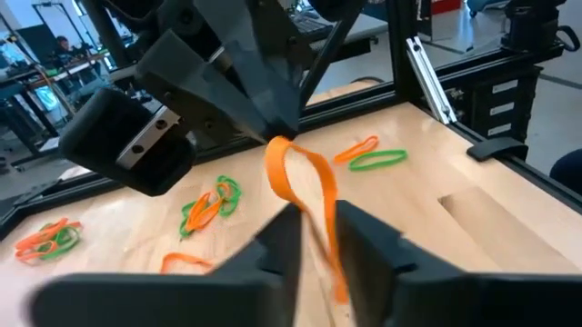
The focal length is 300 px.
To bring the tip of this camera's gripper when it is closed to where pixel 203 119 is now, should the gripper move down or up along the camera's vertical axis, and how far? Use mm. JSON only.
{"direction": "up", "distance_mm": 43}

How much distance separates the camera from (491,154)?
333 millimetres

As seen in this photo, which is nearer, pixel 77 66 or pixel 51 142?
pixel 51 142

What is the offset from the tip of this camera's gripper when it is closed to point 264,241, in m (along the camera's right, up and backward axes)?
(-0.017, 0.001, 0.038)

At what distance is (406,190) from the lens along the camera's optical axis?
33.0cm

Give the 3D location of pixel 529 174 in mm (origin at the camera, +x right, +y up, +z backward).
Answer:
(244, -9, -301)

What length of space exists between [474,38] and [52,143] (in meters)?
5.054

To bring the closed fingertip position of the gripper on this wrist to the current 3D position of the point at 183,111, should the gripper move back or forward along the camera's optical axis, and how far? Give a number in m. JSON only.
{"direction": "forward", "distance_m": 0.034}

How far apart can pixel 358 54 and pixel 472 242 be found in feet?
2.242

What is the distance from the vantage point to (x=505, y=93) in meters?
0.518

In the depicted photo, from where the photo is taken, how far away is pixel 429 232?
0.275 metres

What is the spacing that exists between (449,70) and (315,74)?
0.844 feet

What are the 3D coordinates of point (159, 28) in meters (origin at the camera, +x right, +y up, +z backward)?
(-0.065, 0.067, -0.143)

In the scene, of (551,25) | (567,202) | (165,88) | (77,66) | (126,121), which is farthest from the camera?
(77,66)

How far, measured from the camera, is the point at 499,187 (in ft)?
0.975

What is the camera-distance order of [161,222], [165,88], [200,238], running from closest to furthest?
1. [165,88]
2. [200,238]
3. [161,222]

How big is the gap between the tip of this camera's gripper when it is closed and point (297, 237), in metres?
0.034

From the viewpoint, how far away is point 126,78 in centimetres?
82.2

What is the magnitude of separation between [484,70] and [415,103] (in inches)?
5.29

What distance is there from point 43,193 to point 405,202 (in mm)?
639

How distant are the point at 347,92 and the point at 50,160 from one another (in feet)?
14.221

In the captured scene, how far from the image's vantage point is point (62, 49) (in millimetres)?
4006

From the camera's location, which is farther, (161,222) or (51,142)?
(51,142)

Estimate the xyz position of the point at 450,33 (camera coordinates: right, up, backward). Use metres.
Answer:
(1.858, 1.575, -3.451)

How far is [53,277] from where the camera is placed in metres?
0.364

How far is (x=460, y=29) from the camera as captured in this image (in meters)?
3.393

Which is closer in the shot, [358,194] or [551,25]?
[358,194]
